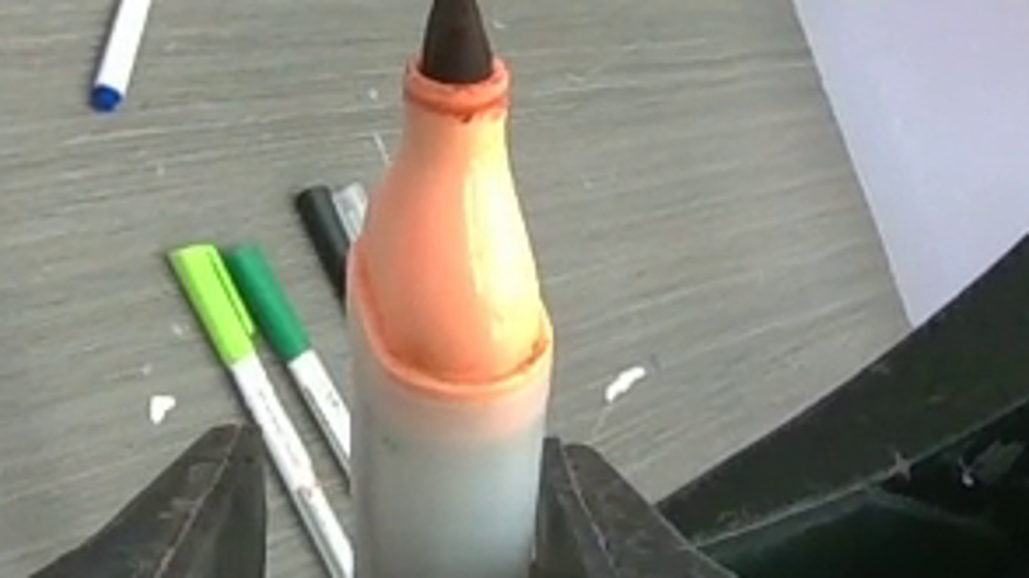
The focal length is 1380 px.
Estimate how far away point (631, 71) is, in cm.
67.2
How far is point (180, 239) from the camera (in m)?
0.456
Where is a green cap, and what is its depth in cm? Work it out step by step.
Location: (253, 278)
Edges: (235, 245), (295, 356)
Size in the image = √((295 - 235)² + (356 - 245)²) = 126 px
Physical size ≈ 4.2 cm
Distance = focal length × physical size / size in the image = 1380 × 4.2 / 126 = 46.0 cm
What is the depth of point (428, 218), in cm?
10.0
